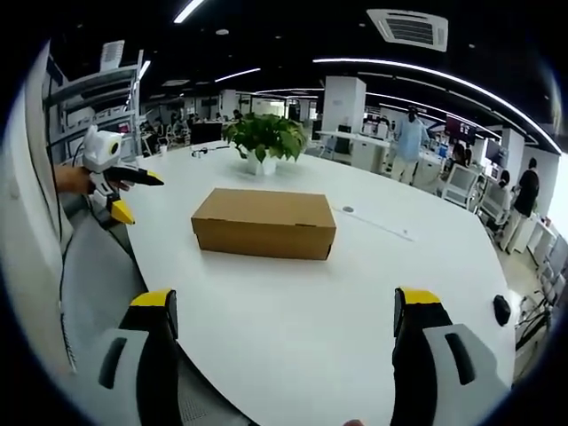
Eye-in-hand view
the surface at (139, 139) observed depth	1.54 m
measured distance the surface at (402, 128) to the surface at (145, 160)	3.01 m
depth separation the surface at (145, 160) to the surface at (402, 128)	0.83 m
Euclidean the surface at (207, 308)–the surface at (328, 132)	3.95 m
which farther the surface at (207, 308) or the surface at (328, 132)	The surface at (328, 132)
